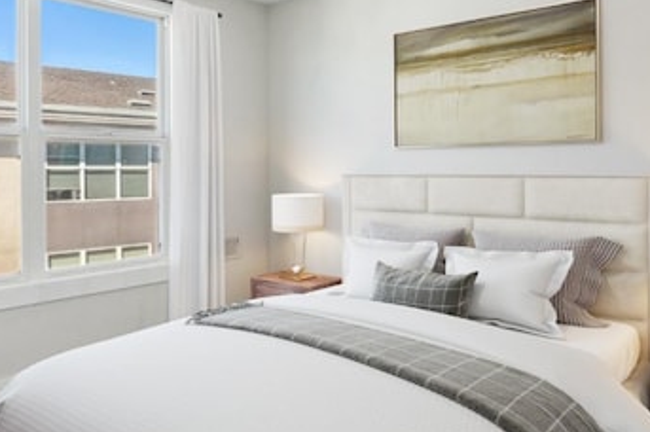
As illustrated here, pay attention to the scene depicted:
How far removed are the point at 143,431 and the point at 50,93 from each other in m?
2.59

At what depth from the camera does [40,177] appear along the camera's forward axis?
11.6 feet

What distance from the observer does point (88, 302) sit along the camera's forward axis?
12.3 ft

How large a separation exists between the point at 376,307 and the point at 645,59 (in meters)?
1.84

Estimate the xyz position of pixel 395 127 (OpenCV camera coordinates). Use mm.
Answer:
(482, -598, 3769)

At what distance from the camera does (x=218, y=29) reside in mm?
4199

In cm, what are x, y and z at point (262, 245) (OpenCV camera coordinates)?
(-48, 22, 469)

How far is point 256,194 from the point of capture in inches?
182

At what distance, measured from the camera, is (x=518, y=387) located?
1.76 meters

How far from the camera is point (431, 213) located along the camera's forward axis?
350 centimetres

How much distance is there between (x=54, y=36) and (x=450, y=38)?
2.41 meters

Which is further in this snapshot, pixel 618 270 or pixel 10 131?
pixel 10 131

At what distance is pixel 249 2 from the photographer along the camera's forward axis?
4464 millimetres

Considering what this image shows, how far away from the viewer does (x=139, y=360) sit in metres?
2.15

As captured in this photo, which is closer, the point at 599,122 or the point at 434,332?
the point at 434,332

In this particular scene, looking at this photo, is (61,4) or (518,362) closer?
(518,362)

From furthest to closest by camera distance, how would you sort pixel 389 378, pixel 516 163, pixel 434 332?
pixel 516 163
pixel 434 332
pixel 389 378

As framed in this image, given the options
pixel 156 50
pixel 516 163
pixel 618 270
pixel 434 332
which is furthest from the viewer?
pixel 156 50

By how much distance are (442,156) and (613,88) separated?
1.10 m

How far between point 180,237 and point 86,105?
1.04 m

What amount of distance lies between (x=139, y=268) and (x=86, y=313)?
418 mm

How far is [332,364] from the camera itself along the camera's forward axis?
78.8 inches

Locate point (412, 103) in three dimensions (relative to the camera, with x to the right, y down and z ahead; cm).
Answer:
(58, -74, 366)
